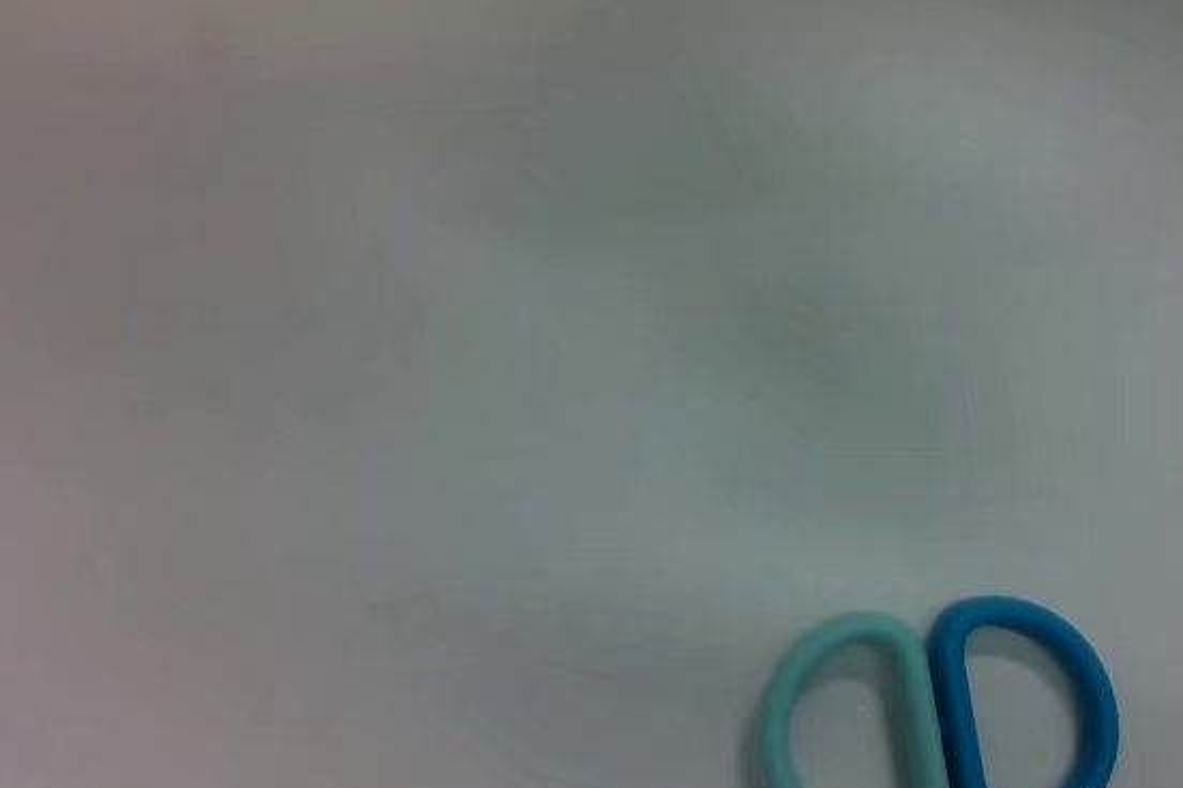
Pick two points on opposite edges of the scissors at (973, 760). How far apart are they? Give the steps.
Real size ≈ 5.2 cm
Opposite edges: (761, 760), (1115, 760)
Size in the image = 1115 - 761 = 354 px
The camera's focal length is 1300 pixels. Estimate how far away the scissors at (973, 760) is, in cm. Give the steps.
Distance = focal length · real size / size in the image = 1300 · 5.2 / 354 = 19.1 cm
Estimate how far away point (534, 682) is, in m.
0.193
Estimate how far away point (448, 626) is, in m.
0.194
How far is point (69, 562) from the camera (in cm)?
19.2
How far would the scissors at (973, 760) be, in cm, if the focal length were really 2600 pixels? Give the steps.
Distance = focal length · real size / size in the image = 2600 · 5.2 / 354 = 38.2 cm
